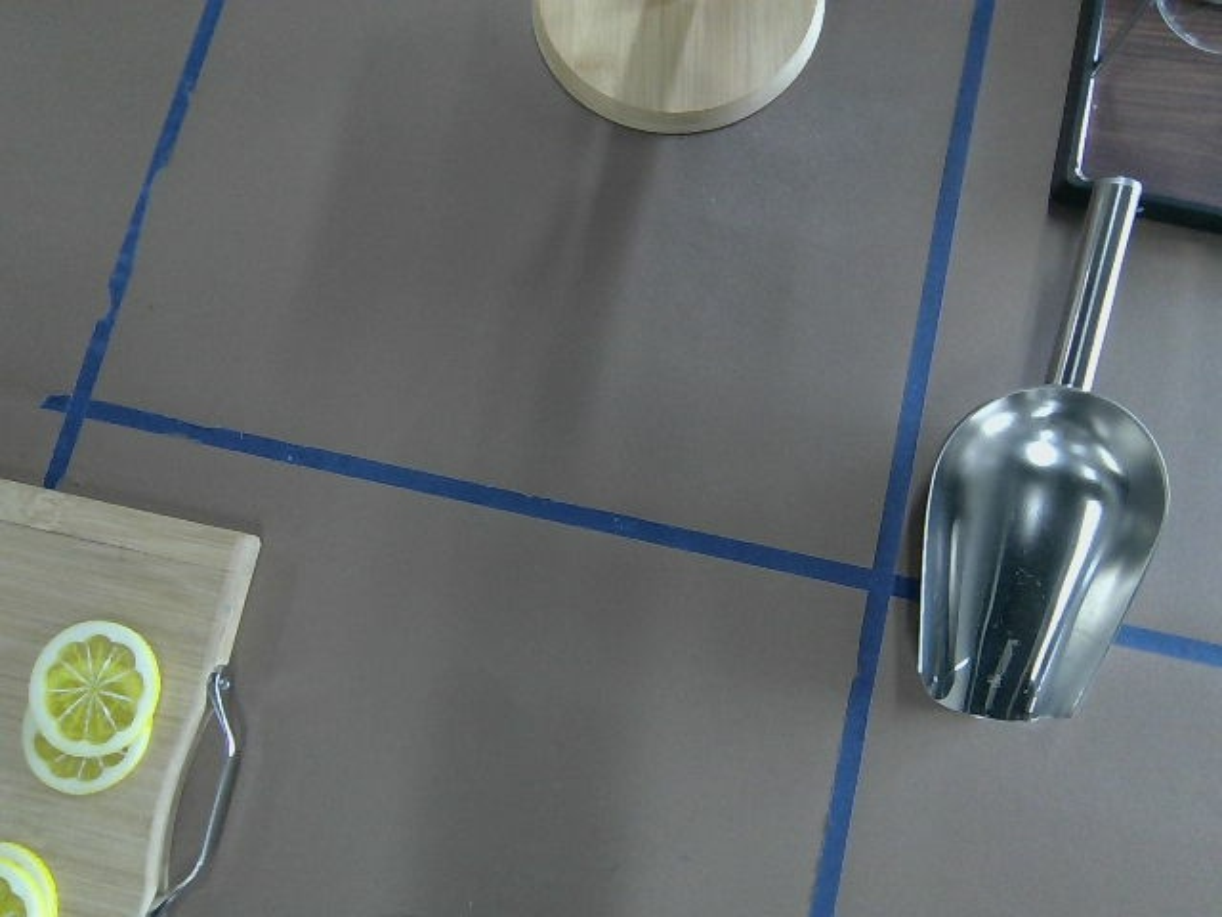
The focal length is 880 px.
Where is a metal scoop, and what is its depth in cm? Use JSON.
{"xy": [1045, 511], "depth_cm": 38.0}
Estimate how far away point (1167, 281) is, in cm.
42.7
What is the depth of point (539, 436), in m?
0.43
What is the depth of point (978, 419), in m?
0.38
